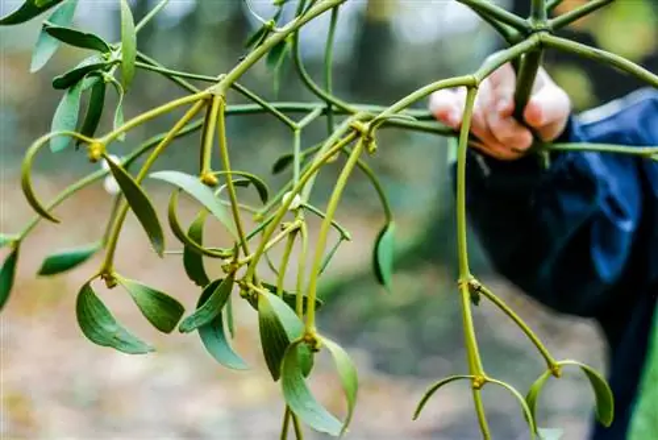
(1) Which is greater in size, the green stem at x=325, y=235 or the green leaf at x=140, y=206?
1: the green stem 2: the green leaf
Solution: 1: the green stem
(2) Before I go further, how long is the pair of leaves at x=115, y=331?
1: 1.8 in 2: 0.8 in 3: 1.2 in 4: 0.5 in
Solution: 1: 1.8 in
